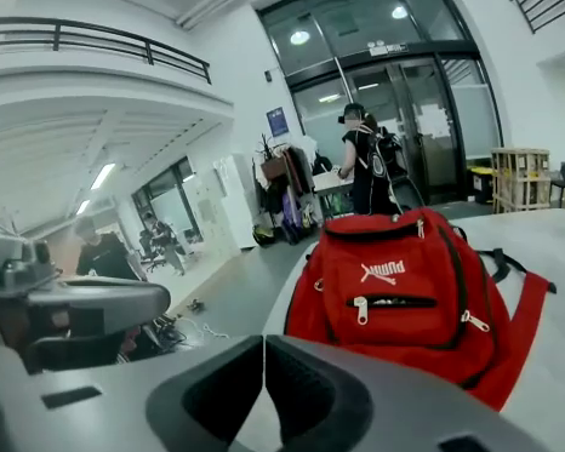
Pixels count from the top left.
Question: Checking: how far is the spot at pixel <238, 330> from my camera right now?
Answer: 128 centimeters

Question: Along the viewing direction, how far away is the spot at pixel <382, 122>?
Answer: 266 centimeters

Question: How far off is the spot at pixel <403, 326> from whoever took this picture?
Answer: 20 centimeters

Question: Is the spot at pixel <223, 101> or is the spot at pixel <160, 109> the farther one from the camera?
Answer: The spot at pixel <223, 101>

